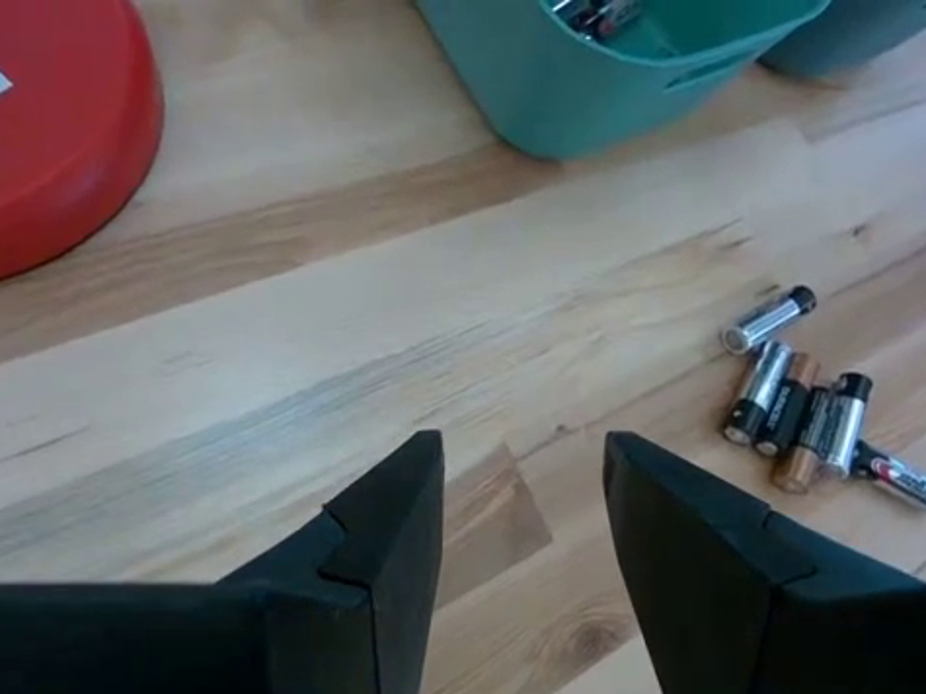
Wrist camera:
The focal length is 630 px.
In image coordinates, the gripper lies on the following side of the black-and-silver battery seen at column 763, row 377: left.
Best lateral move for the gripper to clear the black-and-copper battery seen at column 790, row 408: left.
